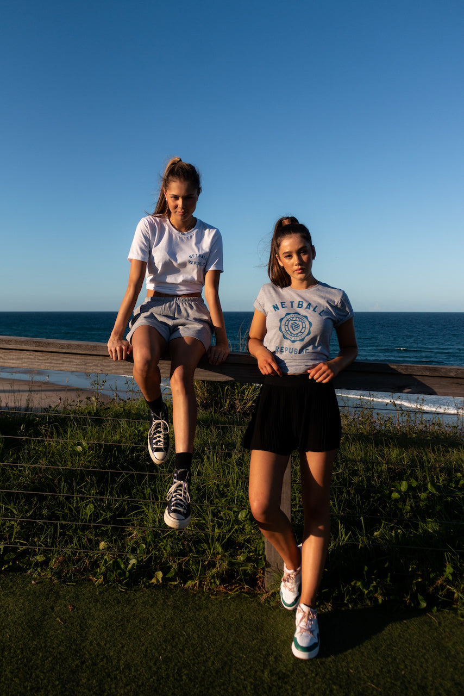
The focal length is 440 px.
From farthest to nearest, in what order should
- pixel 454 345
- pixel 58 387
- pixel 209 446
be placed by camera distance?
pixel 454 345
pixel 58 387
pixel 209 446

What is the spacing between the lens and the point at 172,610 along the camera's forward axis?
2.18m

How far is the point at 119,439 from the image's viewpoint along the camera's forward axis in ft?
12.1

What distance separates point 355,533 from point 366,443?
6.57 feet

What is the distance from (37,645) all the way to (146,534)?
78cm

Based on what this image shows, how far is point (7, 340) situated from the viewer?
2568mm

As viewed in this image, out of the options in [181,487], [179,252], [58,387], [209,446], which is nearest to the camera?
[181,487]

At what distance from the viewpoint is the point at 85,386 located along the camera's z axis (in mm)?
12938

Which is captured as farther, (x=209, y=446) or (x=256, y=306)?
(x=209, y=446)

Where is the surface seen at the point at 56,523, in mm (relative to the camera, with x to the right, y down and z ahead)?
(-1117, 1120, 2803)

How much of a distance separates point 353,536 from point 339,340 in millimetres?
1263

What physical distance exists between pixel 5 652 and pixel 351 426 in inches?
158

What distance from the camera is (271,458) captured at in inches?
79.0

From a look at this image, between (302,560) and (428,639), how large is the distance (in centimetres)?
66

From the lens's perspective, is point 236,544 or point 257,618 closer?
point 257,618

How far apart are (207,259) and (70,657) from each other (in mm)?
2013

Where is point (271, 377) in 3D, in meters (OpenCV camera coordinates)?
(0.19, 0.14, 2.05)

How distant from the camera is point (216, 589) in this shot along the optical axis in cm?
235

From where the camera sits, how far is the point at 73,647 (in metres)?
1.93

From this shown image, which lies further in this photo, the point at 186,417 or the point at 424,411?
the point at 424,411

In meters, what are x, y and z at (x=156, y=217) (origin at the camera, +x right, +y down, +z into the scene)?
(-0.44, -0.77, 2.58)

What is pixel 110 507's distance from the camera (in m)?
2.89

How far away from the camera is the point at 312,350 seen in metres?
2.03
